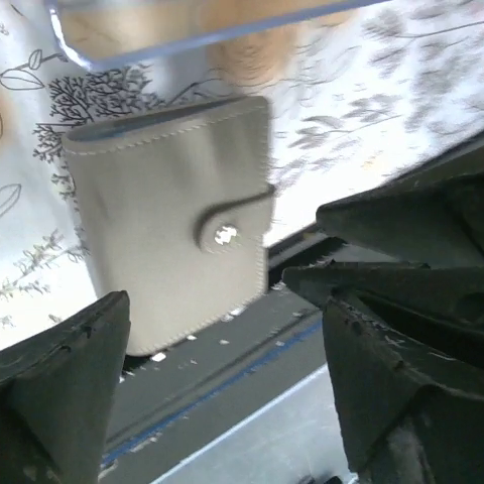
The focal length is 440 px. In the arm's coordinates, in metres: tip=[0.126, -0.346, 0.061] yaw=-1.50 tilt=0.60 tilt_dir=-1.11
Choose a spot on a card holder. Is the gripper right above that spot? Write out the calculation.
Card holder: at (168, 166)
Going straight down, the gripper lands at: (171, 242)
Error right in the picture ≈ 0.002 m
Error up in the picture ≈ 0.033 m
Picture right, in the arm's axes = (cos(yaw), sin(yaw)) = (cos(-1.50), sin(-1.50)) = (0.071, -0.997)
Picture up, in the arm's axes = (-sin(yaw), cos(yaw)) = (0.997, 0.071)
Move = error right * picture right + error up * picture up = 0.002 * (0.071, -0.997) + 0.033 * (0.997, 0.071) = (0.033, 0.000) m
Goal = tip + move = (0.126, -0.346) + (0.033, 0.000) = (0.159, -0.346) m
Length of the move = sqrt(0.033^2 + 0.000^2) = 0.033 m
Lined up (within 0.02 m)? 0.033 >= 0.02, so no
